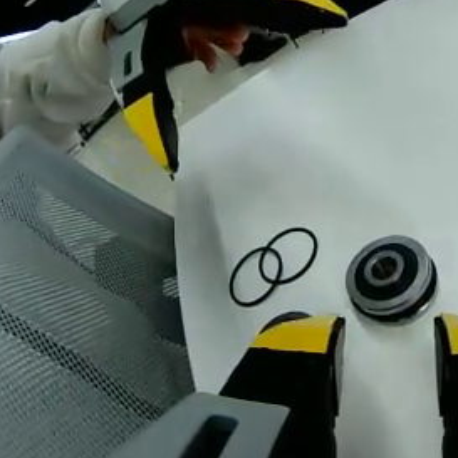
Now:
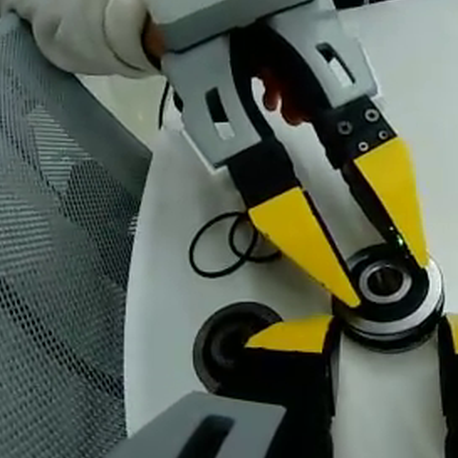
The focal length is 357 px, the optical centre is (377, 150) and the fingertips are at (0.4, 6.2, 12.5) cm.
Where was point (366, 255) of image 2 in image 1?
[367, 251]
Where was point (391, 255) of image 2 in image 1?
[386, 246]
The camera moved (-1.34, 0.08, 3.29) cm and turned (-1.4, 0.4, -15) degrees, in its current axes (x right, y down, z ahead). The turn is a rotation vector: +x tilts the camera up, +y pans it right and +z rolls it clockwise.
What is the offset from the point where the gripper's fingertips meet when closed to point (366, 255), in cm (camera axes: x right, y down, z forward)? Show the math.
In image 1: (367, 251)
Lens distortion: small
Without the rotation = (367, 251) rotated by (1.4, -0.4, 15) degrees = (340, 235)
Disparity in x = 340 − 366 = -26 px
Pixels from centre = 340 − 377 = -37 px
Depth = (focal length × move right − pixels from centre × move ahead) ÷ disparity = (357 × (-1.34) − (-37) × 3.29) ÷ (-26) = (-478.38 − (-121.73)) ÷ (-26) = -356.65 ÷ (-26) = 13.7 cm
Right of the camera ≈ -0.4 cm
Down from the camera ≈ 4.2 cm
From the fingertips = (right, down, depth) − fingertips = (-0.4, 4.2, 13.7) − (0.4, 6.2, 12.5) = (-0.8, -2.0, 1.2) cm
Between the fingers? no
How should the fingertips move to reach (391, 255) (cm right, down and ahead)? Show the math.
In image 1: (386, 246)
Lens distortion: small
Without the rotation = (386, 246) rotated by (1.4, -0.4, 15) degrees = (360, 236)
Disparity in x = 360 − 391 = -31 px
Pixels from centre = 360 − 377 = -17 px
Depth = (focal length × move right − pixels from centre × move ahead) ÷ disparity = (357 × (-1.34) − (-17) × 3.29) ÷ (-31) = (-478.38 − (-55.93)) ÷ (-31) = -422.45 ÷ (-31) = 13.6 cm
Right of the camera ≈ 0.6 cm
Down from the camera ≈ 4.2 cm
From the fingertips = (right, down, depth) − fingertips = (0.6, 4.2, 13.6) − (0.4, 6.2, 12.5) = (0.2, -2.0, 1.1) cm
Between the fingers? no
